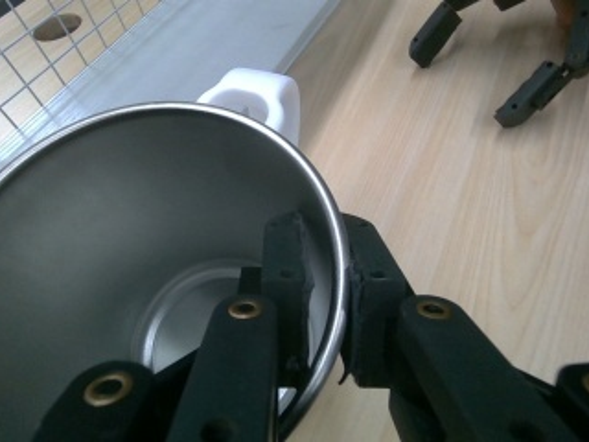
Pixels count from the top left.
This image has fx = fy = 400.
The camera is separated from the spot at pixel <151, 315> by 0.17 meters.
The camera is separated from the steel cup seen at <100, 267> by 0.15 meters.
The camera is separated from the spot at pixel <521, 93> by 0.23 meters.
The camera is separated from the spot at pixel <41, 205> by 0.12 meters.
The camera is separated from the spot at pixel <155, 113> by 0.12 meters.
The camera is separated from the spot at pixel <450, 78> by 0.29 meters.
